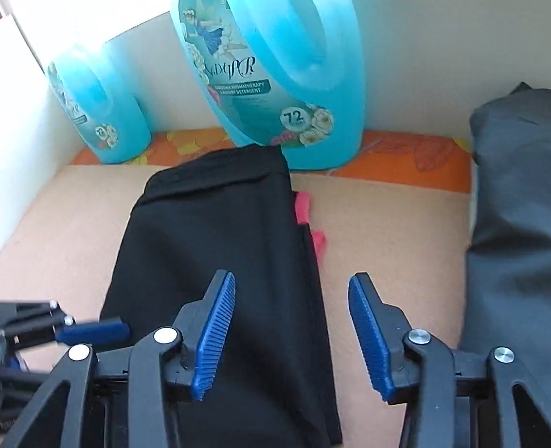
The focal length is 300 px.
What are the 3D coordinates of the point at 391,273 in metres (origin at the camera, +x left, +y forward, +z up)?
(-0.084, 0.205, -0.037)

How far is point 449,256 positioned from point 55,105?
77.2 cm

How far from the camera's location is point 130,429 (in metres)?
0.045

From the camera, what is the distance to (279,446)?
0.133m

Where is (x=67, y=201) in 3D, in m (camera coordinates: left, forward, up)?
(0.379, 0.450, 0.035)

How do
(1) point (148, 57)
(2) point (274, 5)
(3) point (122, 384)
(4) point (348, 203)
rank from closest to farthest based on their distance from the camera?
(3) point (122, 384) → (2) point (274, 5) → (4) point (348, 203) → (1) point (148, 57)

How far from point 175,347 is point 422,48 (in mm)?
278

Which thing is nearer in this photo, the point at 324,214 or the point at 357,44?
the point at 357,44

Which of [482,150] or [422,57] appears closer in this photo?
[482,150]

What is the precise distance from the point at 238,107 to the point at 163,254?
15.0 centimetres

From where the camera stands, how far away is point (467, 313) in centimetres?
14.0

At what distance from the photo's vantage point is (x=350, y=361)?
0.584 feet

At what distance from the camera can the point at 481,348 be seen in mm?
117

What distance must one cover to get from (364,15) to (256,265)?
0.226 m

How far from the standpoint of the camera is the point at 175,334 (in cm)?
7.7

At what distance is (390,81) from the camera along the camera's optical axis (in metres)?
0.253

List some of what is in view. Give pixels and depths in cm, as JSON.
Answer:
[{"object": "peach worktop", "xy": [394, 226], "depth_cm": 22.8}]

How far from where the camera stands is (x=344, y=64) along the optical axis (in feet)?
0.707
